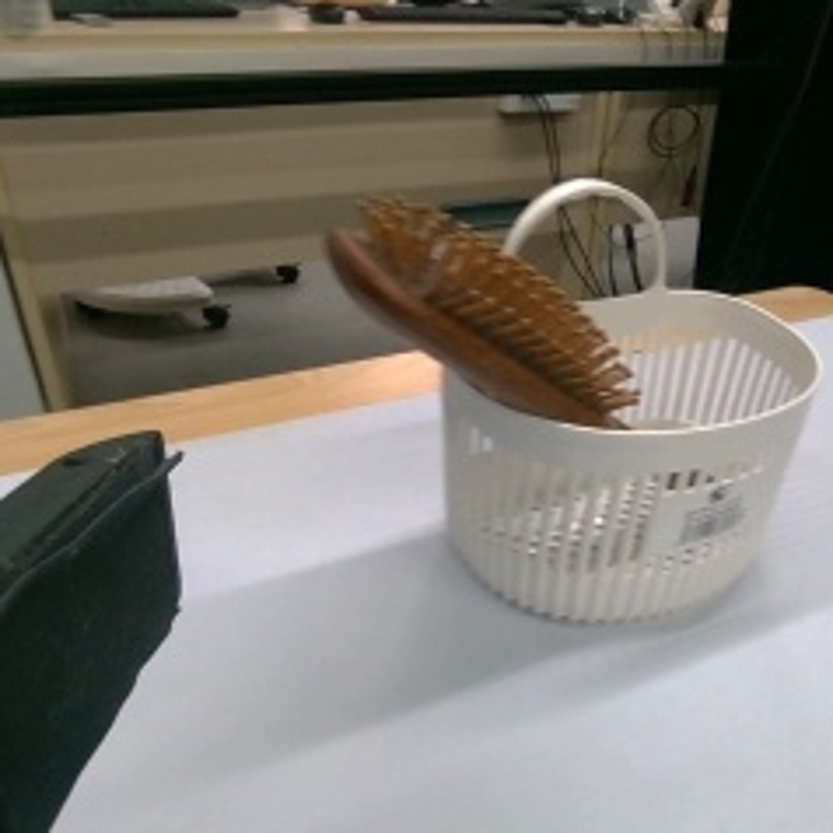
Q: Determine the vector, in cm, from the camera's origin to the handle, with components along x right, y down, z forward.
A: (5.4, -9.5, 32.4)
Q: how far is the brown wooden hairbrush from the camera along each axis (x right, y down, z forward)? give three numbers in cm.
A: (0.2, -3.7, 23.7)
